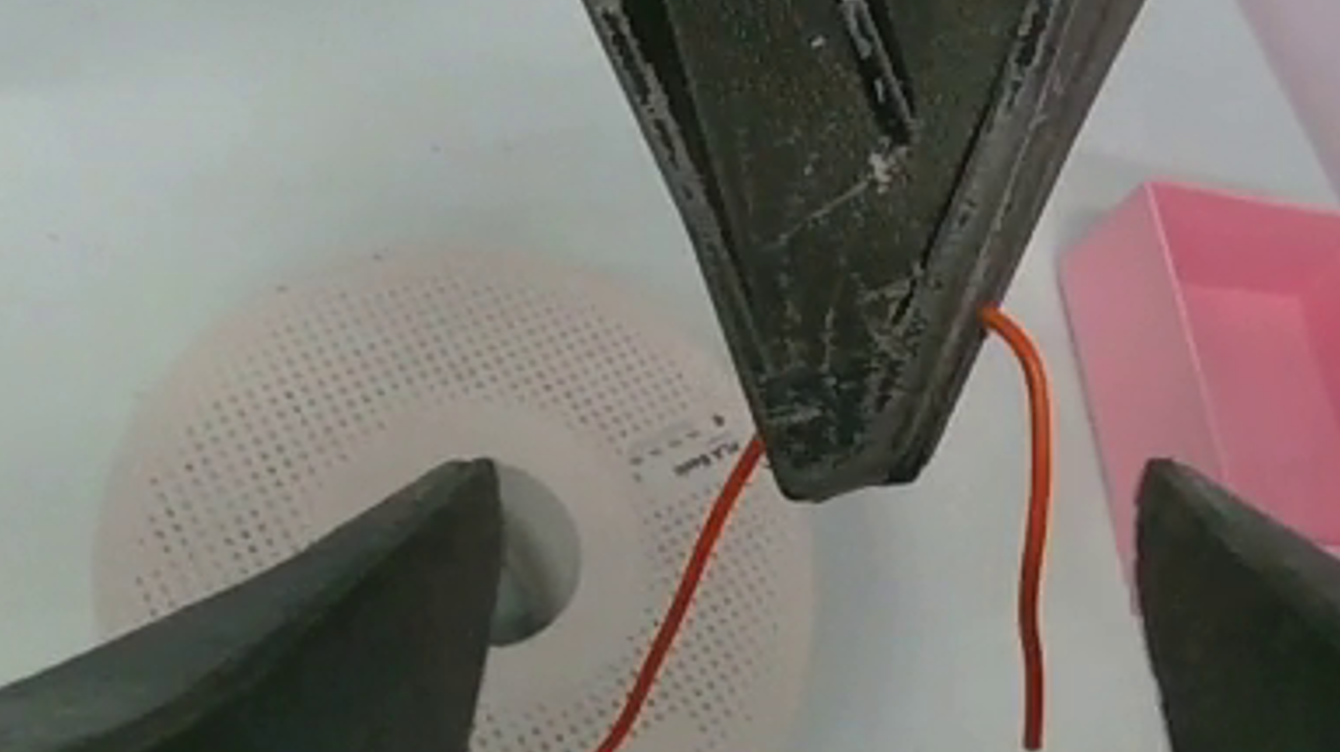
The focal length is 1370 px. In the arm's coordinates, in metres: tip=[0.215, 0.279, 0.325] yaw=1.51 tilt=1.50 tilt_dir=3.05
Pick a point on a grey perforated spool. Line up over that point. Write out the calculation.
Grey perforated spool: at (369, 372)
Where the gripper would land: (812, 492)
Offset right in the picture ≈ -0.037 m
Offset up in the picture ≈ 0.143 m
Picture right, in the arm's axes = (cos(yaw), sin(yaw)) = (cos(1.51), sin(1.51)) = (0.061, 0.998)
Picture up, in the arm's axes = (-sin(yaw), cos(yaw)) = (-0.998, 0.061)
Move = offset right * picture right + offset up * picture up = -0.037 * (0.061, 0.998) + 0.143 * (-0.998, 0.061) = (-0.145, -0.028) m
Goal = tip + move = (0.215, 0.279) + (-0.145, -0.028) = (0.070, 0.251) m
Length of the move = sqrt((-0.145)^2 + (-0.028)^2) = 0.148 m
Lined up before moving (within 0.02 m)? 0.148 >= 0.02, so no
